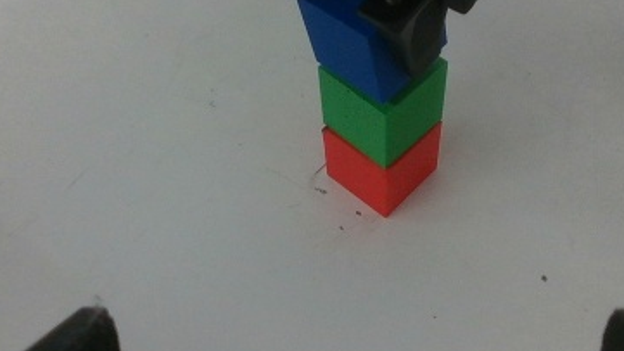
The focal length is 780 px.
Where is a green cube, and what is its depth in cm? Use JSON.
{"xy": [375, 127], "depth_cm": 41.5}
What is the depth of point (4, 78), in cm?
56.5
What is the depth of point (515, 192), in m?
0.49
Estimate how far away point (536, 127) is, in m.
0.52
